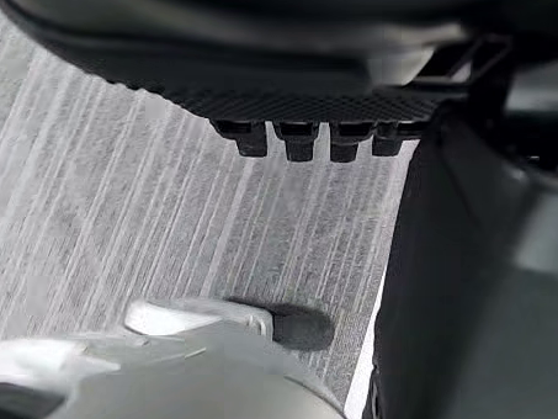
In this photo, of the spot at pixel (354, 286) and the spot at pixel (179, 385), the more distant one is the spot at pixel (354, 286).
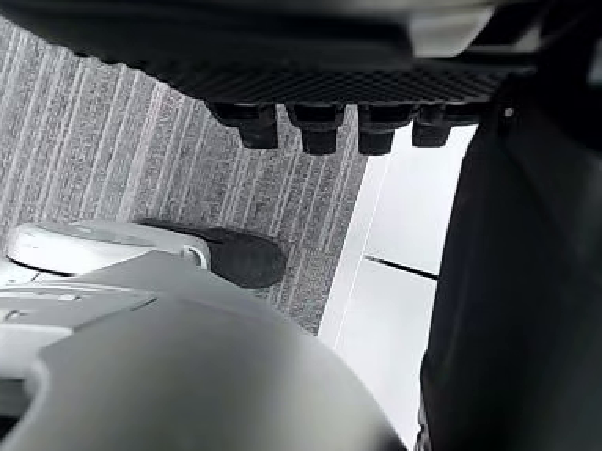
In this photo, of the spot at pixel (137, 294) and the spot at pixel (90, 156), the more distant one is the spot at pixel (90, 156).
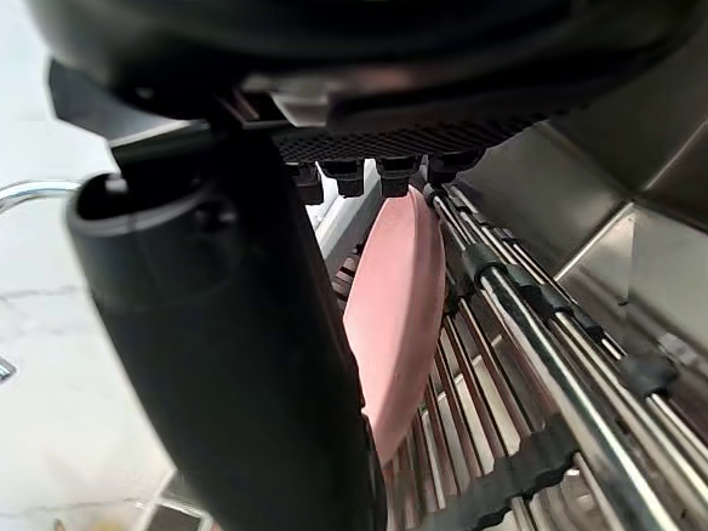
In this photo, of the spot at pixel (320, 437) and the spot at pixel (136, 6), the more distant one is the spot at pixel (320, 437).
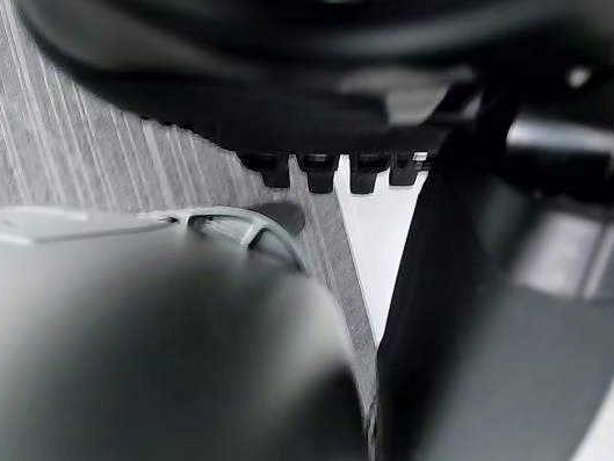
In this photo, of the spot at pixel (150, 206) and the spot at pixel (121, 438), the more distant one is the spot at pixel (150, 206).
